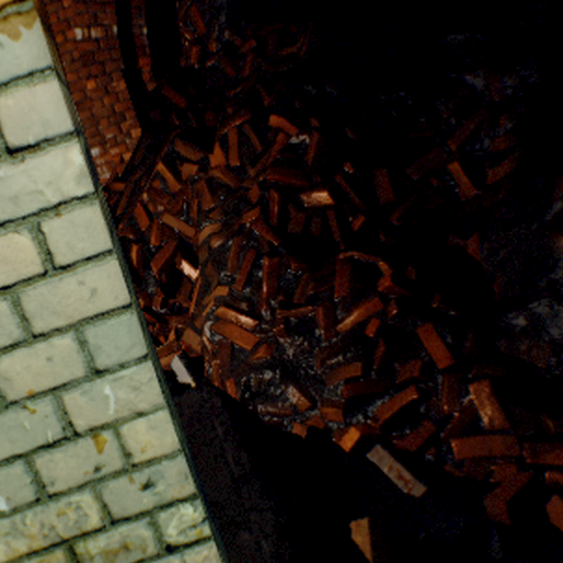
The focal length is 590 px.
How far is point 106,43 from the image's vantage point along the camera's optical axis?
5.40 metres

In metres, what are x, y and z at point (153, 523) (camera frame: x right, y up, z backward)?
(-0.23, -0.43, -1.03)

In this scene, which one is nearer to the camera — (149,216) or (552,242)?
(552,242)

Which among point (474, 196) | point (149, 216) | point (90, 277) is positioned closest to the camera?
point (90, 277)

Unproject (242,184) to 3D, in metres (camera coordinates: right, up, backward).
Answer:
(-0.33, 0.74, -4.55)

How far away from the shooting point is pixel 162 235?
4955 millimetres

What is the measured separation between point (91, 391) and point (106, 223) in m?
0.28

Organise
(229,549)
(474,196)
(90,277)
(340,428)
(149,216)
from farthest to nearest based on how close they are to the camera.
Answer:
1. (149,216)
2. (474,196)
3. (340,428)
4. (229,549)
5. (90,277)

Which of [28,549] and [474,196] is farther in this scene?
[474,196]

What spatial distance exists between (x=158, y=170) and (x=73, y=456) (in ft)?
14.1

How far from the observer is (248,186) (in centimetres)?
454

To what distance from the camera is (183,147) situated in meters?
4.74

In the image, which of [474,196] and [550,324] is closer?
[550,324]

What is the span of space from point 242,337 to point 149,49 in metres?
3.60

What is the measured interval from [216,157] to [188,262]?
88cm

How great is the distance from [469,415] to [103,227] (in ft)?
8.11

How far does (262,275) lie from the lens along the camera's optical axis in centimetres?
403

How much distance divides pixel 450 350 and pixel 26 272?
2.79 metres

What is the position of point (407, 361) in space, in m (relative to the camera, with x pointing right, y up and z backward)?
(0.62, -0.42, -3.29)

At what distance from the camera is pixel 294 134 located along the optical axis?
4.35 metres

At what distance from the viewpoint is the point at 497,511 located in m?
2.76

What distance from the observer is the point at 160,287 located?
490 centimetres

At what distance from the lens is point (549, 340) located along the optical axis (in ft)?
10.2
